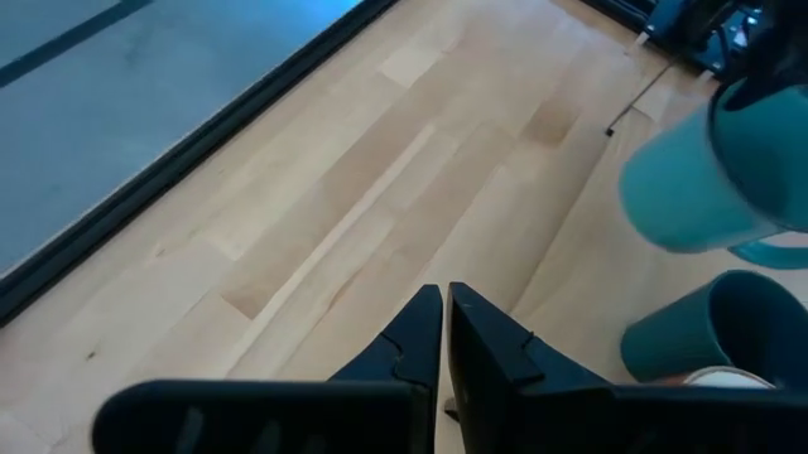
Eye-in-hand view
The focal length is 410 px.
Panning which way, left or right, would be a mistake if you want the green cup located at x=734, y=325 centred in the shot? left
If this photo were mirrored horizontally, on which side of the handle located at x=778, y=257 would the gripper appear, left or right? right
